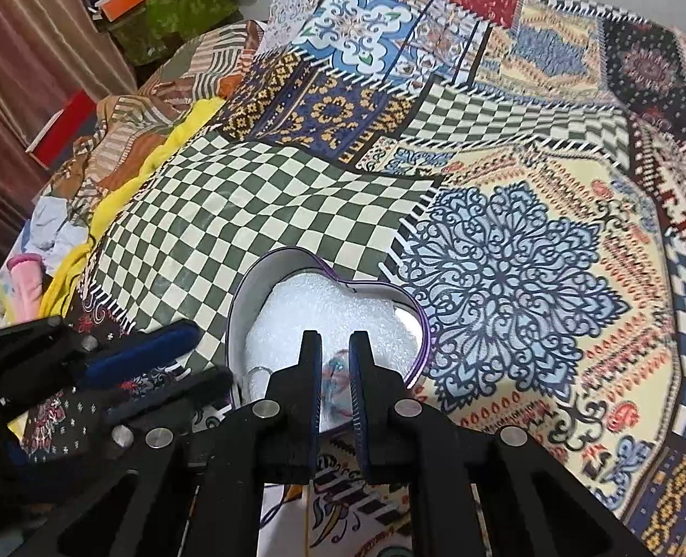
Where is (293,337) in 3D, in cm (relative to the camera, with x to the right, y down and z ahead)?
(-2.4, 2.9, 16.7)

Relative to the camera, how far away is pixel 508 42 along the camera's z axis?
322 mm

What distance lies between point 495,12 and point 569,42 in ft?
0.384

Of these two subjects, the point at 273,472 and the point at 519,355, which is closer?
the point at 273,472

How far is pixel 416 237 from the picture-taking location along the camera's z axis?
0.605ft

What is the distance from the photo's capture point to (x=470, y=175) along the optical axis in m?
0.202

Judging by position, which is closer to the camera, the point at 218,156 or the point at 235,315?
the point at 235,315

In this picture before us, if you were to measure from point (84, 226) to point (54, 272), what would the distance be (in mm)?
115

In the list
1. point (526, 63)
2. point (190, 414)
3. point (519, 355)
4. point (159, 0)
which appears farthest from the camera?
point (159, 0)

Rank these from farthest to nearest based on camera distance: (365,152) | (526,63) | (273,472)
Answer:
(526,63), (365,152), (273,472)

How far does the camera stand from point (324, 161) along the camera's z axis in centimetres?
26.1

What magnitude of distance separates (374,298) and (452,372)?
5.3 cm

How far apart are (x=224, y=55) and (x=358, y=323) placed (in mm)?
858

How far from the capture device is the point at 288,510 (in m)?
0.132

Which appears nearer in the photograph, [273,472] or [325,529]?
[273,472]

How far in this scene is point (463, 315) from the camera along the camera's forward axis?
163mm

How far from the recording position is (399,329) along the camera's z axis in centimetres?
15.3

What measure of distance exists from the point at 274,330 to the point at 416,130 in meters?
0.215

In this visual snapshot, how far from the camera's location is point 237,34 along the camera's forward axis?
2.270 feet

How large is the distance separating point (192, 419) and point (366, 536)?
83 millimetres

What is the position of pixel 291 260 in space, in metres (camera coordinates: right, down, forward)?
(-0.027, -0.009, 0.179)

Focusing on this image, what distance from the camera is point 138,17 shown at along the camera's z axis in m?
0.864

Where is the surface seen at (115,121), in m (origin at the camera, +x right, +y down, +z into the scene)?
(-0.580, -0.396, 0.666)
